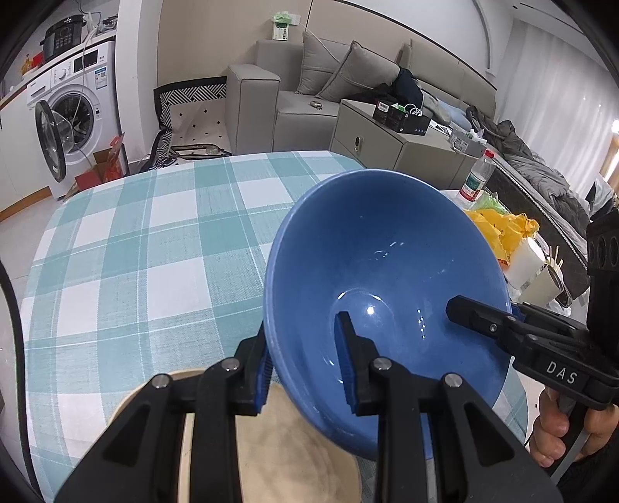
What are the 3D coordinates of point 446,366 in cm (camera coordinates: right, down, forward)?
(10.3, 8.1, 14.1)

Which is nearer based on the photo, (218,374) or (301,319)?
(218,374)

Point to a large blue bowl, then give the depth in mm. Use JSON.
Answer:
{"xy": [387, 279], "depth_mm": 186}

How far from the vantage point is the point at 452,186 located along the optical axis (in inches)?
33.16

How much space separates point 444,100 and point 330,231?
2.603 meters

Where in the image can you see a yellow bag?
(503, 228)

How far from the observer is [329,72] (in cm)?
118.1

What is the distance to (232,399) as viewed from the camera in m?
0.066

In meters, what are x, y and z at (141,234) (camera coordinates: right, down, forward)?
(-0.234, -0.033, 0.275)

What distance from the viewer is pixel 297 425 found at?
0.157 m

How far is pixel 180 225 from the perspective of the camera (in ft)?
0.980

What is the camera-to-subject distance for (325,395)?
11.3cm

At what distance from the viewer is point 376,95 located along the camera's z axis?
1136 millimetres

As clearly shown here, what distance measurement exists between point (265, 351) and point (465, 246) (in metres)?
0.159

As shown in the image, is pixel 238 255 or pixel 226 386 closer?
pixel 226 386

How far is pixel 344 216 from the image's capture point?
0.151m

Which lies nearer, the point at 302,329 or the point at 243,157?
the point at 302,329

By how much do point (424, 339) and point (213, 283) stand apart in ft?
0.728

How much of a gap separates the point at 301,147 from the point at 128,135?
98.4cm

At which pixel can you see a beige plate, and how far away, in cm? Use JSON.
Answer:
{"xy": [282, 445], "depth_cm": 14.5}
